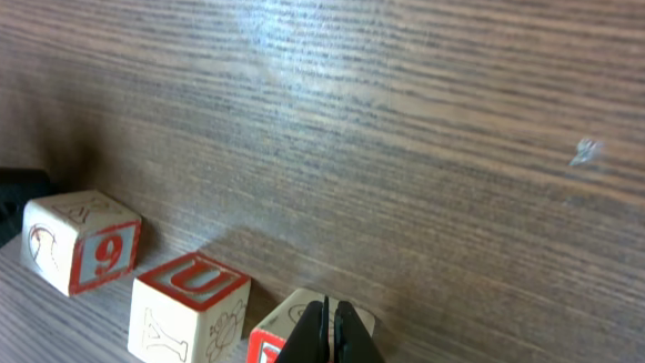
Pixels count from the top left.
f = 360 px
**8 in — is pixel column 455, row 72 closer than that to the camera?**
Yes.

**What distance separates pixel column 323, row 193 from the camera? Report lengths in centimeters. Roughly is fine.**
About 12 cm.

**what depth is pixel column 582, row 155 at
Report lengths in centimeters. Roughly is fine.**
About 9 cm.

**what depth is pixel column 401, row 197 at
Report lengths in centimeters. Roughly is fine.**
About 11 cm.

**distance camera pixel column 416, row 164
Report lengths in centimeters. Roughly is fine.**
About 11 cm.

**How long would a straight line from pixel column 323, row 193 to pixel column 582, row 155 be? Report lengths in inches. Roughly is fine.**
About 3 in.

